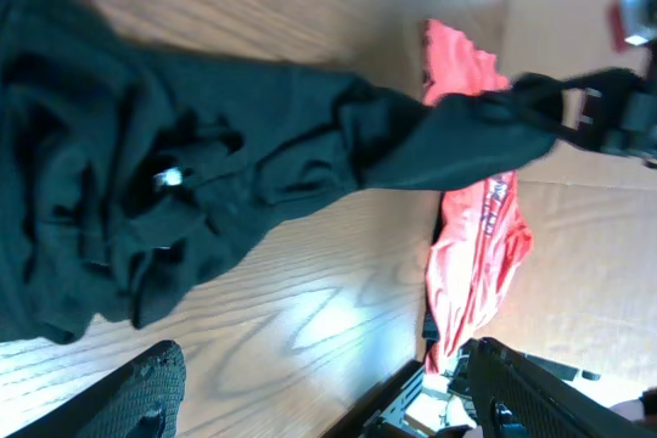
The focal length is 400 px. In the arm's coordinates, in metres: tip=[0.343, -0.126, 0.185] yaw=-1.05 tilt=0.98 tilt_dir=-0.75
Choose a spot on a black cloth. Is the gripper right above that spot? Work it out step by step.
Black cloth: pixel (79, 111)
Going straight down, the gripper lands at: (48, 248)
Offset right in the picture ≈ 0.022 m
Offset up in the picture ≈ 0.063 m
Picture right, in the arm's axes = (cos(yaw), sin(yaw)) = (cos(-1.05), sin(-1.05)) = (0.498, -0.867)
Picture up, in the arm's axes = (-sin(yaw), cos(yaw)) = (0.867, 0.498)
Move = offset right * picture right + offset up * picture up = 0.022 * (0.498, -0.867) + 0.063 * (0.867, 0.498) = (0.066, 0.012) m
Target = tip + move = (0.343, -0.126) + (0.066, 0.012) = (0.409, -0.114) m
Distance to move = sqrt(0.066^2 + 0.012^2) = 0.067 m
Lined up (within 0.02 m)? 0.067 >= 0.02, so no
